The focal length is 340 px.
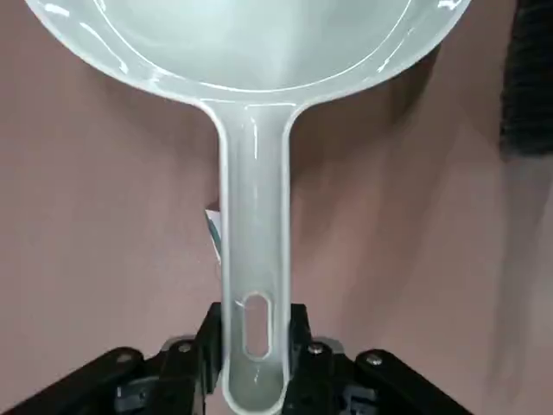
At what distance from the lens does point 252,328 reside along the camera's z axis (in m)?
0.159

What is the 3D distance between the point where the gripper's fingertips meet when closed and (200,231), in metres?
0.084

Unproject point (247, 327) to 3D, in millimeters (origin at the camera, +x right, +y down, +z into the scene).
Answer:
(-14, 55, 159)

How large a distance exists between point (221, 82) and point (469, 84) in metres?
0.151

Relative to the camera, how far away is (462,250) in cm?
22.7

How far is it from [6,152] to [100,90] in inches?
2.79

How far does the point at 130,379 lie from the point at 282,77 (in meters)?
0.164

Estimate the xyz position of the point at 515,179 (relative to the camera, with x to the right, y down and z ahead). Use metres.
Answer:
(0.156, -0.022, 0.219)

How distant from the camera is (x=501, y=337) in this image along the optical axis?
9.56 inches

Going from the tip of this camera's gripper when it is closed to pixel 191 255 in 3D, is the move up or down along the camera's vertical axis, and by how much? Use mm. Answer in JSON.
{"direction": "up", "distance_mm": 22}

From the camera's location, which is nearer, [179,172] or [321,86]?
[321,86]

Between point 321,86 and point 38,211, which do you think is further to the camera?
point 38,211

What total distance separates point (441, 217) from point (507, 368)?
0.132m

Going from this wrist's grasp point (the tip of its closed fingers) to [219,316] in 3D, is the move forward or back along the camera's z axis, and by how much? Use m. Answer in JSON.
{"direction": "back", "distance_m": 0.021}

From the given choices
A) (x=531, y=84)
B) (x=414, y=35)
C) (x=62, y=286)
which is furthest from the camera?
(x=62, y=286)

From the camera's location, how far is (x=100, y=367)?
0.098 meters

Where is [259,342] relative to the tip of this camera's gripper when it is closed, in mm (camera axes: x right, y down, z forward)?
(0, 10, 0)

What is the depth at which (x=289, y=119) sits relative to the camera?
0.153 meters

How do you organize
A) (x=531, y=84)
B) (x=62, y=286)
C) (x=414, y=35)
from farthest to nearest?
(x=62, y=286) → (x=531, y=84) → (x=414, y=35)

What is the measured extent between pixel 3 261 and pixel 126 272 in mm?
80

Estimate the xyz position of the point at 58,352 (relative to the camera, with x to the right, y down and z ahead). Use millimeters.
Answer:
(-154, 98, 233)

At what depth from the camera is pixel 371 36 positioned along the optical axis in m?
0.188

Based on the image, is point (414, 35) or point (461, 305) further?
point (461, 305)

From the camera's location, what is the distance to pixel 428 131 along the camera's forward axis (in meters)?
0.210

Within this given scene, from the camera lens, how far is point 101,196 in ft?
0.694

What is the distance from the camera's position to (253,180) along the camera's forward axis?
0.152 meters

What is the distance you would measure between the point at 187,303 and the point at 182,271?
0.077 feet
